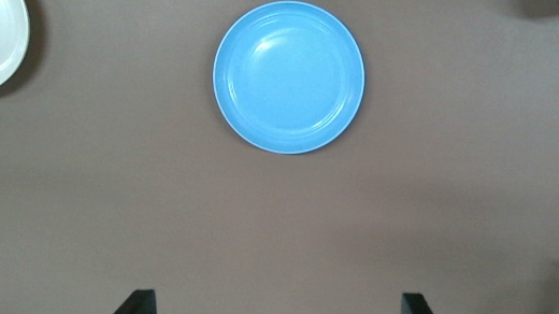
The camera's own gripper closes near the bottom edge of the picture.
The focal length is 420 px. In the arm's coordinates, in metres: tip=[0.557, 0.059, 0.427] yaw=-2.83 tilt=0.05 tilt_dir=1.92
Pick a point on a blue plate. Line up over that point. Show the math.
Blue plate: pixel (288, 77)
Spot straight below the gripper: (298, 144)
Offset right in the image: about -0.012 m
Offset up in the image: about 0.090 m
Image right, in the arm's axes = (cos(yaw), sin(yaw)) = (cos(-2.83), sin(-2.83)) = (-0.952, -0.307)
Image up, in the arm's axes = (-sin(yaw), cos(yaw)) = (0.307, -0.952)
Move = offset right * image right + offset up * image up = -0.012 * (-0.952, -0.307) + 0.090 * (0.307, -0.952) = (0.039, -0.082) m
Target = tip + move = (0.557, 0.059) + (0.039, -0.082) = (0.596, -0.023) m
Length of the move = sqrt(0.039^2 + (-0.082)^2) = 0.091 m
Lined up already (within 0.02 m)? 0.091 >= 0.02, so no
